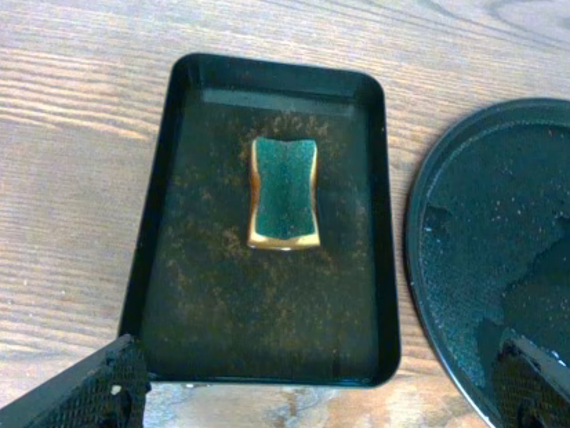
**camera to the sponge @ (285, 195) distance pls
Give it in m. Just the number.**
0.357

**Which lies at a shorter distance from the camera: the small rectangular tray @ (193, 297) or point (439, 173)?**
small rectangular tray @ (193, 297)

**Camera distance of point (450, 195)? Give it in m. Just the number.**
0.402

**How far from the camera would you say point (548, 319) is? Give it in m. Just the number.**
0.361

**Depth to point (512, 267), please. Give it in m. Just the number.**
0.378

